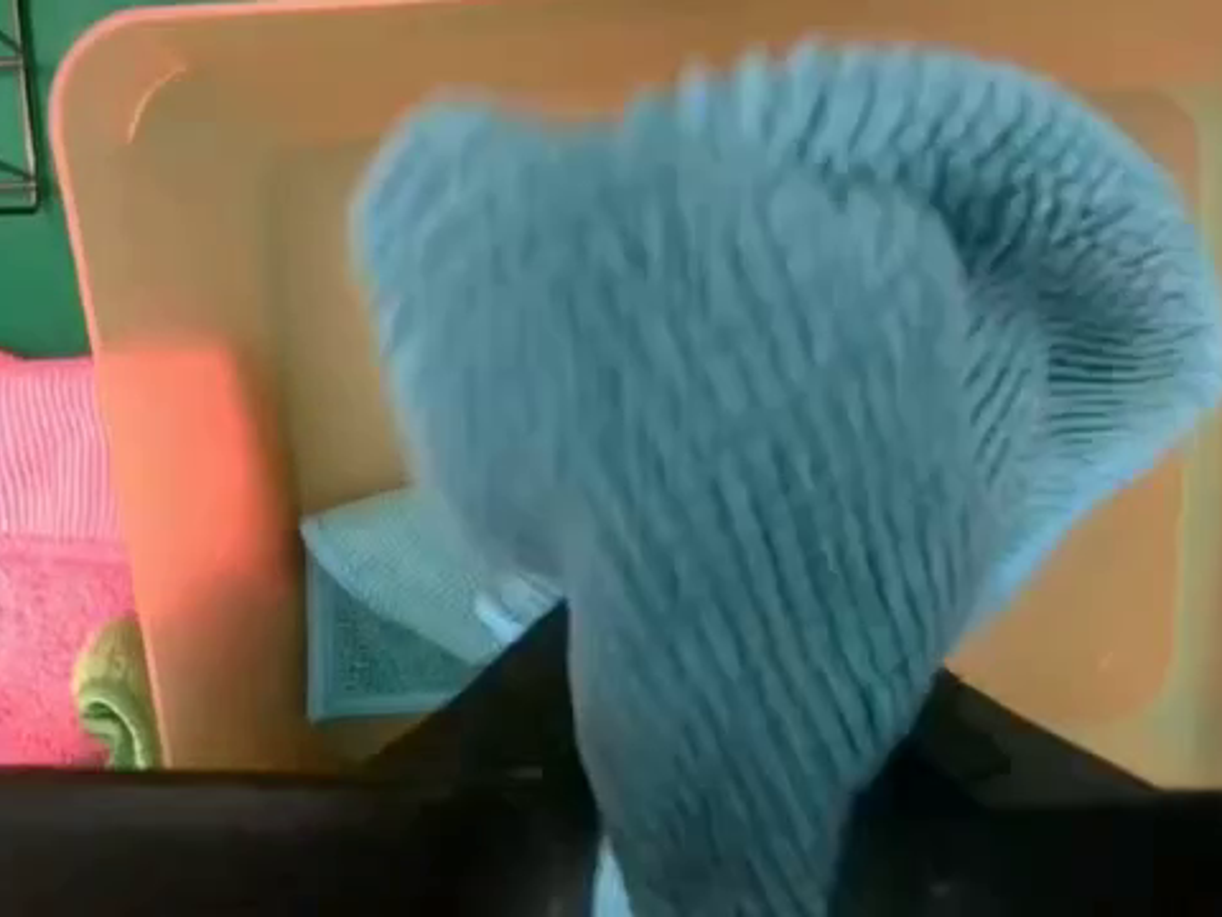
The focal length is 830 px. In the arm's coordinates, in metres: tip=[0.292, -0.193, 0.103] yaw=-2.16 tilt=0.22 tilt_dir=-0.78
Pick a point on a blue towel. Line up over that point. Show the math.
Blue towel: pixel (790, 436)
Spot straight below the gripper: (666, 610)
Error right in the picture ≈ 0.006 m
Error up in the picture ≈ 0.027 m
Picture right, in the arm's axes = (cos(yaw), sin(yaw)) = (cos(-2.16), sin(-2.16)) = (-0.556, -0.831)
Picture up, in the arm's axes = (-sin(yaw), cos(yaw)) = (0.831, -0.556)
Move = error right × picture right + error up × picture up = 0.006 × (-0.556, -0.831) + 0.027 × (0.831, -0.556) = (0.019, -0.020) m
New position = tip + move = (0.292, -0.193) + (0.019, -0.020) = (0.311, -0.213) m
Length of the move = √(0.019² + (-0.020)²) = 0.028 m
Lined up before moving (within 0.02 m)? 0.028 ≥ 0.02, so no
